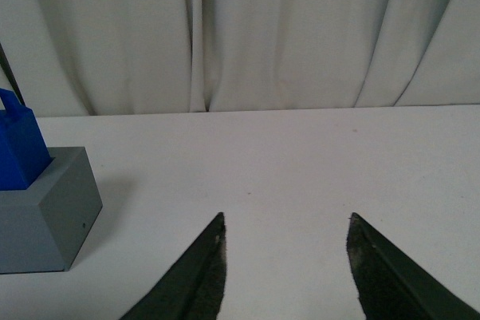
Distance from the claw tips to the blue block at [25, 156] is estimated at 26.5 cm.
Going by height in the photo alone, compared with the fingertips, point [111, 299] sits lower.
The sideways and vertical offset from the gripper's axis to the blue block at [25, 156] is 20.5 cm to the left and 7.1 cm down.
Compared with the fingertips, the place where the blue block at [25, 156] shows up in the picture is higher.
